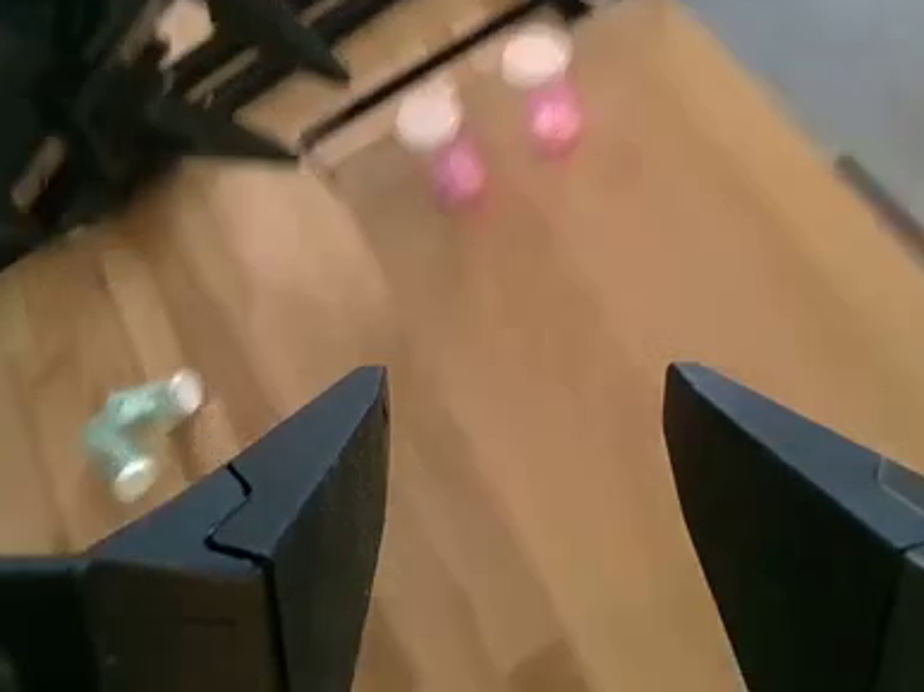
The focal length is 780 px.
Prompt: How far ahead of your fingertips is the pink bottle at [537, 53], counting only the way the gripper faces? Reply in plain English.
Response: Looking down the gripper's axis, the fingertips are behind the pink bottle at [537, 53] by 0.238 meters.

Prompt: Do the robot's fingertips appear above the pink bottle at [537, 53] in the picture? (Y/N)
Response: N.

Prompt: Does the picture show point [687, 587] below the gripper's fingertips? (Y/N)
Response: Y.

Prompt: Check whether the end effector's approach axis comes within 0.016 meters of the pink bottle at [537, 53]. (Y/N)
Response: N.

